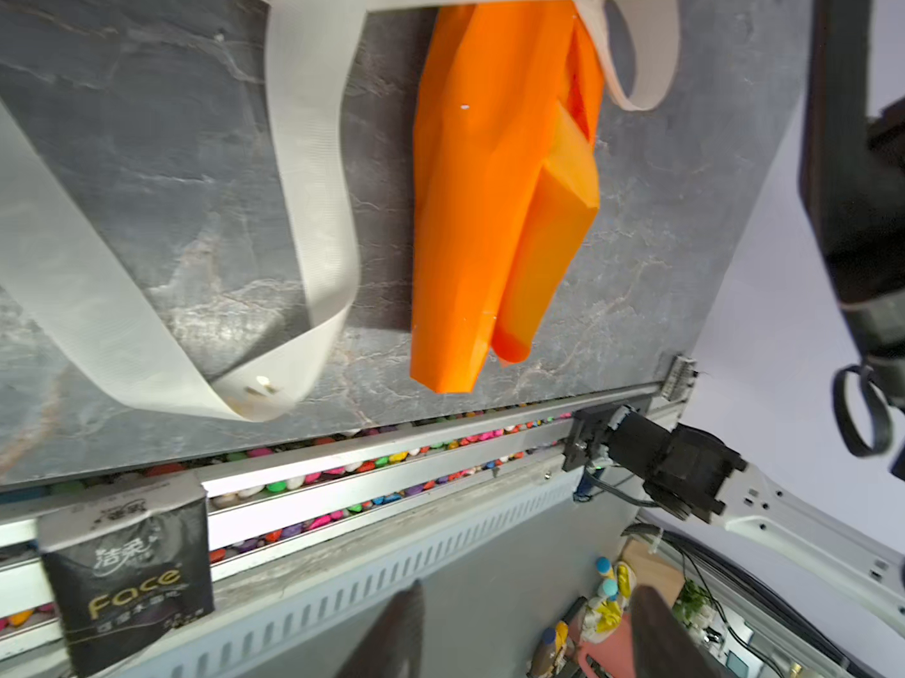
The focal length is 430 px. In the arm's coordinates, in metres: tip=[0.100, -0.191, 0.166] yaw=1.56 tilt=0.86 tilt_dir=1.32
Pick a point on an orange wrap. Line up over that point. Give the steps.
Orange wrap: at (511, 84)
Where the gripper would land: (226, 341)
Error right in the picture ≈ 0.110 m
Error up in the picture ≈ 0.080 m
Picture right, in the arm's axes = (cos(yaw), sin(yaw)) = (cos(1.56), sin(1.56)) = (0.011, 1.000)
Picture up, in the arm's axes = (-sin(yaw), cos(yaw)) = (-1.000, 0.011)
Move = error right × picture right + error up × picture up = 0.110 × (0.011, 1.000) + 0.080 × (-1.000, 0.011) = (-0.079, 0.111) m
Target = tip + move = (0.100, -0.191) + (-0.079, 0.111) = (0.021, -0.080) m
Length of the move = √((-0.079)² + 0.111²) = 0.136 m
Lined up to begin with (within 0.02 m)? 0.136 ≥ 0.02, so no
